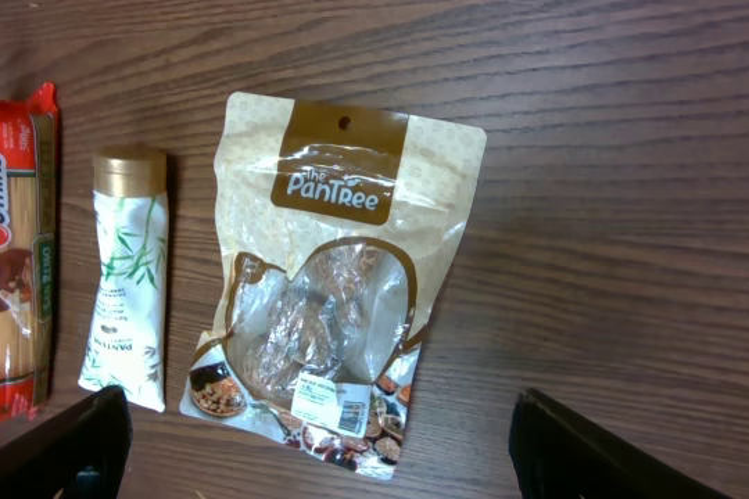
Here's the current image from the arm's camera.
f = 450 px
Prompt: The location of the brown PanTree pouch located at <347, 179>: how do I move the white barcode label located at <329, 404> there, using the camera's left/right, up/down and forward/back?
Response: Right by 10 mm / up by 139 mm / back by 25 mm.

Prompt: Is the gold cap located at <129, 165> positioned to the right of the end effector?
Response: Nope.

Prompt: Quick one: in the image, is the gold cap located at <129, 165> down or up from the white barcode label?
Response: Up.

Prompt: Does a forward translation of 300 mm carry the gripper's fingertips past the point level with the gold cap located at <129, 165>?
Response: Yep.

